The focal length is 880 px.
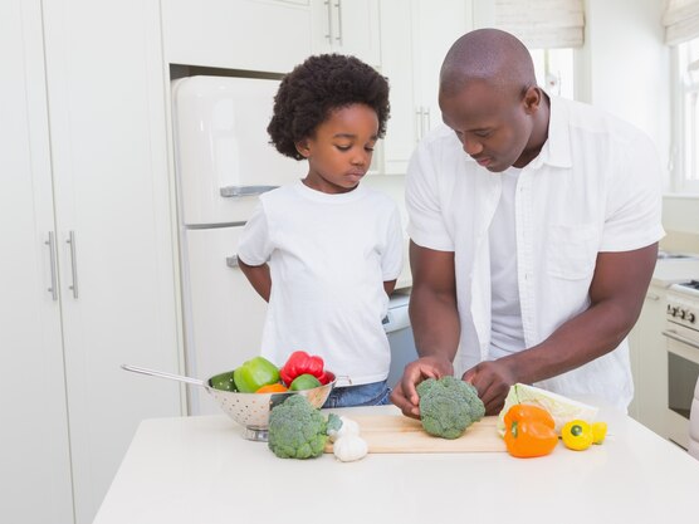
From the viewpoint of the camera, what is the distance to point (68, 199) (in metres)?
2.86

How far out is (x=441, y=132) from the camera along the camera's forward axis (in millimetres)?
1777

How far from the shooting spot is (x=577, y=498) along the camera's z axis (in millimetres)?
1086

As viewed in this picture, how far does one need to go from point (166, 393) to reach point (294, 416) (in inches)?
77.5

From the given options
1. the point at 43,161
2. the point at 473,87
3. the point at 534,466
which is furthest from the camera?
the point at 43,161

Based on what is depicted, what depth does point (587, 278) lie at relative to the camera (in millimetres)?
1648

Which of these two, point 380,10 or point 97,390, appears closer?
point 97,390

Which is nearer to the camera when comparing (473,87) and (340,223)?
(473,87)

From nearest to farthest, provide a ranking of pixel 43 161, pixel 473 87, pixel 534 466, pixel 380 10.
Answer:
1. pixel 534 466
2. pixel 473 87
3. pixel 43 161
4. pixel 380 10

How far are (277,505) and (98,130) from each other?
2.12m

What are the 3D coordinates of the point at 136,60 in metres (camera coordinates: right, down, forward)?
(-0.73, -0.69, 3.02)

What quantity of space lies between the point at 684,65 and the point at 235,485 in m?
4.09

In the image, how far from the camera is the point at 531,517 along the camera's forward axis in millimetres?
1029

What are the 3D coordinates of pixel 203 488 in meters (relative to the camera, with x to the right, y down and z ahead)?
(-0.19, 0.30, 1.17)

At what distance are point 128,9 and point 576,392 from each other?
207 centimetres

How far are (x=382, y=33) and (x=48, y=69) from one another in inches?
66.6

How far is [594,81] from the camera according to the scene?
4.53m

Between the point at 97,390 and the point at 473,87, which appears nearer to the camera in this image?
the point at 473,87

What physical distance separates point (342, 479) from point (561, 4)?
3943 millimetres

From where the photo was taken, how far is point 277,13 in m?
3.44

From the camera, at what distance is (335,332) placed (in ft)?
6.03

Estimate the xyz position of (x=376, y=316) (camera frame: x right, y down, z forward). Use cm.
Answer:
(6, 12, 187)

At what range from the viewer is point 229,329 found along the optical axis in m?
3.14
